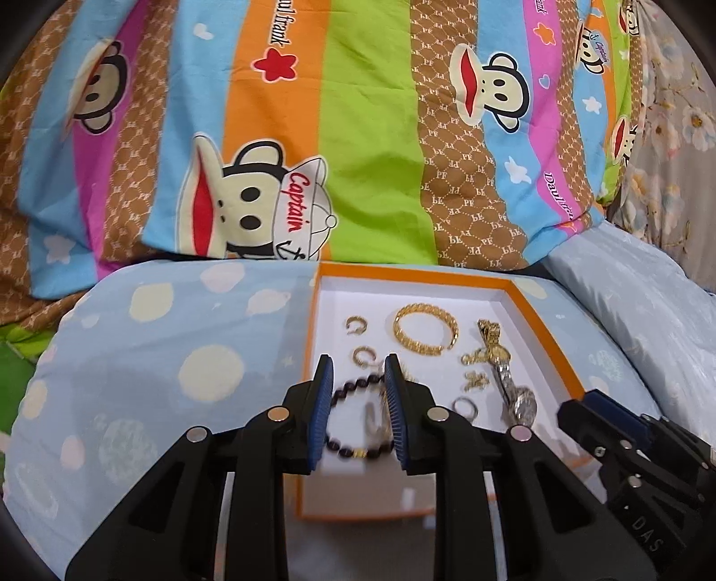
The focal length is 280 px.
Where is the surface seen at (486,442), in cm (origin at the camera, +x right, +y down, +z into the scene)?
(3.9, 4.6, 6.8)

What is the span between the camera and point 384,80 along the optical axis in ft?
1.089

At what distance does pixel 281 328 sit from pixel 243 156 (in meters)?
0.228

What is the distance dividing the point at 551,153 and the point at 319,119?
0.504m

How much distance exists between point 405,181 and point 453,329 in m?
0.226

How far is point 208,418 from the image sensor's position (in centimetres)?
14.3

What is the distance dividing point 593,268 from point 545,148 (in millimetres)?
292

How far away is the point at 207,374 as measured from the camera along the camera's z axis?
169 millimetres

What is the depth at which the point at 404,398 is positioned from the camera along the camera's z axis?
0.087 m

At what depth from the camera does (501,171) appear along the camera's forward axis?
0.395m

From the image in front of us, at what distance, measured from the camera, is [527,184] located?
40.6cm

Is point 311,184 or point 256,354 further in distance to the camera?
point 311,184

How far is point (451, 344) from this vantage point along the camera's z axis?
220mm

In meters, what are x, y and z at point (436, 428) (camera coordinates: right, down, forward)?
(0.023, 0.040, 0.071)

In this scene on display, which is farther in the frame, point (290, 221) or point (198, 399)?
point (290, 221)

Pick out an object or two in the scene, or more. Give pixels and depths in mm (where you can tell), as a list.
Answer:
- striped cartoon-monkey quilt [358,133]: 332 mm
- silver watch [514,397]: 164 mm
- orange-rimmed white tray [542,333]: 212 mm
- black bead bracelet [351,452]
- gold bangle [425,335]

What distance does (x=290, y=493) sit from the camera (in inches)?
4.48

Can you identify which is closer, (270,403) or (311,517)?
(311,517)
